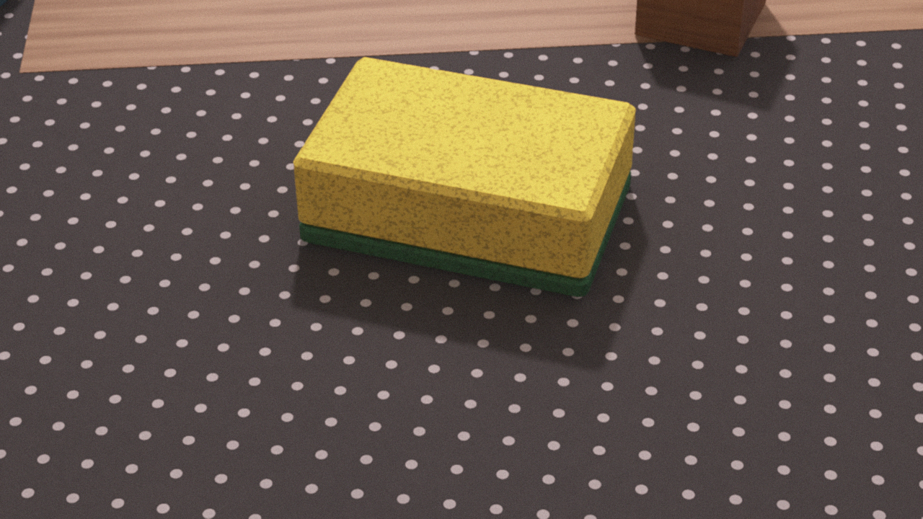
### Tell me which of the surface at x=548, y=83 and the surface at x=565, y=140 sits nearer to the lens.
surface at x=565, y=140

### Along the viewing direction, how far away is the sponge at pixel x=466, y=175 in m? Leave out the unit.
0.47

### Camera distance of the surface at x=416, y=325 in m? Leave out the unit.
0.47

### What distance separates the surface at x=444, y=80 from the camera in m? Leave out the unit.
0.50

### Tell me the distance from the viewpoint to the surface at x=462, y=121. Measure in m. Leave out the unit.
0.49

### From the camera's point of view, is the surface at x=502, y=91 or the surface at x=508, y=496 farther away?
surface at x=502, y=91

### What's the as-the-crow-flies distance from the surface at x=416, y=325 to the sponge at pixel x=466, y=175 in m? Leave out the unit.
0.04

